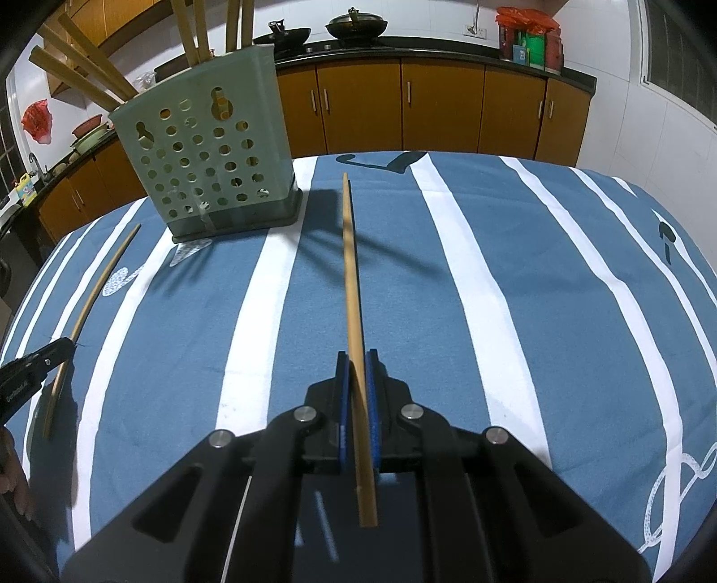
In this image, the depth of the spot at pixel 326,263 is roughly 186 millimetres.
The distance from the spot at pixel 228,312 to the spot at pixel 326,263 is 74 millimetres.
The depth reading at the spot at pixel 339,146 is 1260 millimetres.
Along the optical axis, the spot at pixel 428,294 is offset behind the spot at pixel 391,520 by 77 millimetres.
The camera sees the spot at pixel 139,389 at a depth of 128 millimetres.
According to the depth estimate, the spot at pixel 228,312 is 164 millimetres from the camera.
